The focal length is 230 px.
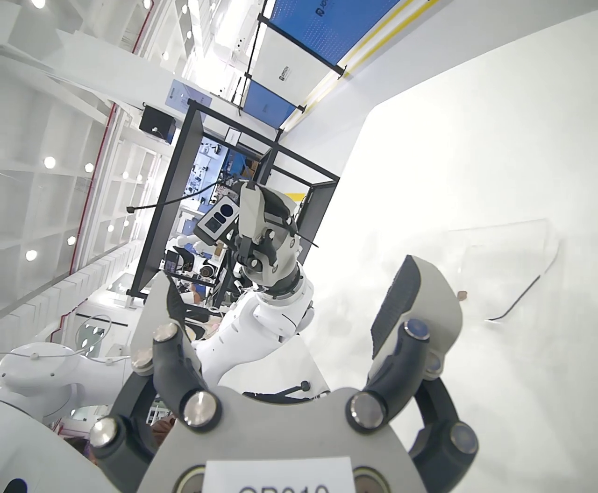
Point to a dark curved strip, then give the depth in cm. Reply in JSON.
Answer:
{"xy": [516, 301], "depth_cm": 20.4}

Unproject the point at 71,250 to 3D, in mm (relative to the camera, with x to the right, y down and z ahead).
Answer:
(-3889, 80, 3857)

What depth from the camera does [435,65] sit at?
1322 millimetres

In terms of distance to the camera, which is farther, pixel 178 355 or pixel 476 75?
pixel 476 75

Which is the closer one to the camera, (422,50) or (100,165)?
(422,50)

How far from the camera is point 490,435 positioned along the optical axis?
0.611ft

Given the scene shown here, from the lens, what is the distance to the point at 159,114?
2771mm

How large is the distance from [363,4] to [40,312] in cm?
537.8

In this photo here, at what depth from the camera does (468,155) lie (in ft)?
0.979

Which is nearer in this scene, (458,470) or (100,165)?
(458,470)

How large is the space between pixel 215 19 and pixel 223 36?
0.581m

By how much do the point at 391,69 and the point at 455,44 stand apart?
62.2 centimetres

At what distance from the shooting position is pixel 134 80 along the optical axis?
248.7 centimetres

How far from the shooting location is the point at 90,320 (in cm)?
375.4

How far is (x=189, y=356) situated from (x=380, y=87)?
2.388 m

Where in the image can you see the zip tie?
[160,204]

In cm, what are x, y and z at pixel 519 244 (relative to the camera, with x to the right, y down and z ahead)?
(23.2, -0.1, 21.6)

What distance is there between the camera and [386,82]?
177.6cm

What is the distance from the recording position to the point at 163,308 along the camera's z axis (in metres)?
0.089
